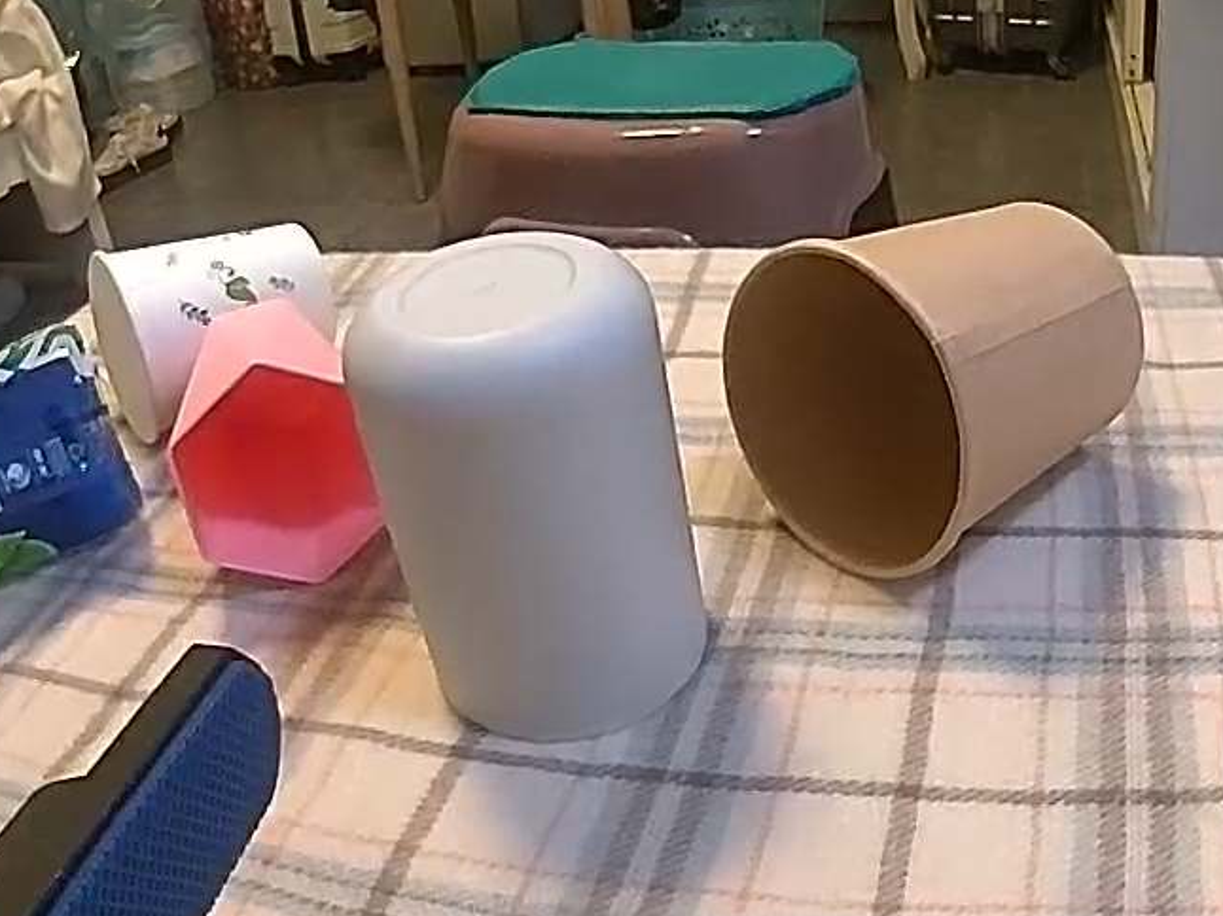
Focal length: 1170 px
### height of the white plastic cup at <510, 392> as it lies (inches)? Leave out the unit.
4.0

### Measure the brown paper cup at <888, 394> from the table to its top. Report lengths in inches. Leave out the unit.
3.3

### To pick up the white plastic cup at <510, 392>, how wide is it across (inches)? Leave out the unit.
2.6

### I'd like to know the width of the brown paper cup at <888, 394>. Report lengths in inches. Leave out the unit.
3.0

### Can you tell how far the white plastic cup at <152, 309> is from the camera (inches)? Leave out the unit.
14.2

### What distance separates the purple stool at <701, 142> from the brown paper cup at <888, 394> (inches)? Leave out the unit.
18.9

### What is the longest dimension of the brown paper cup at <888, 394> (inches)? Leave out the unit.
4.5

